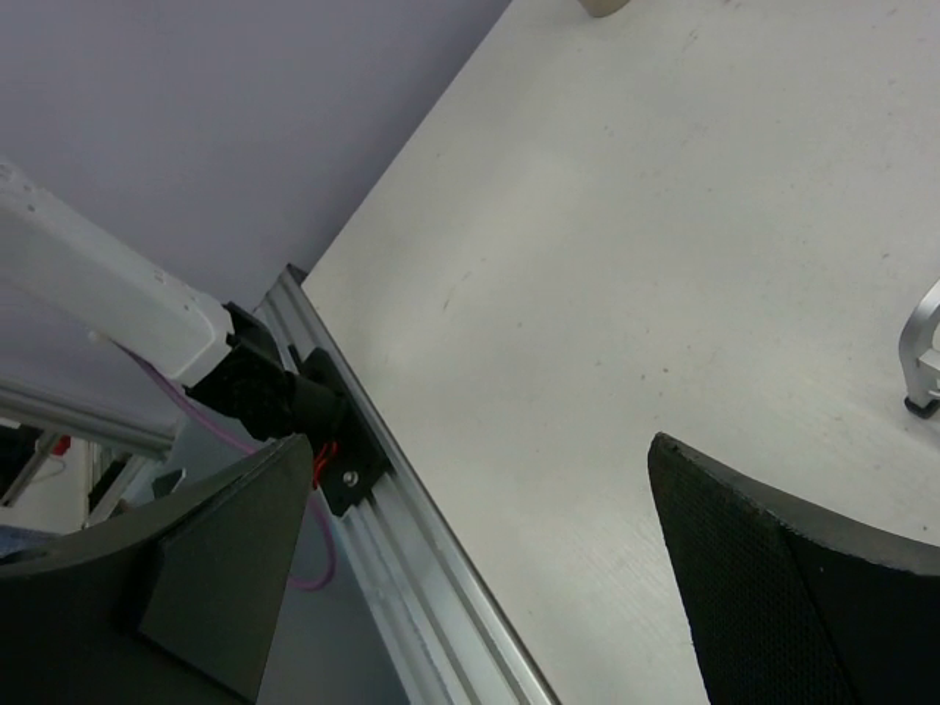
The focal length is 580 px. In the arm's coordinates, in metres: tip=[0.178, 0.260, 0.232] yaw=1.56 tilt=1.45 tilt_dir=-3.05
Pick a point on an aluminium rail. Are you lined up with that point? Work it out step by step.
Aluminium rail: at (425, 560)
Where the gripper would land, going straight down: (745, 566)
Gap right in the image ≈ -0.228 m
Gap up in the image ≈ 0.034 m
Image right, in the arm's axes = (cos(yaw), sin(yaw)) = (cos(1.56), sin(1.56)) = (0.011, 1.000)
Image up, in the arm's axes = (-sin(yaw), cos(yaw)) = (-1.000, 0.011)
Move = gap right × image right + gap up × image up = -0.228 × (0.011, 1.000) + 0.034 × (-1.000, 0.011) = (-0.037, -0.228) m
Goal = tip + move = (0.178, 0.260) + (-0.037, -0.228) = (0.141, 0.032) m
Length of the move = √((-0.037)² + (-0.228)²) = 0.231 m
Lined up (within 0.02 m)? 0.231 ≥ 0.02, so no
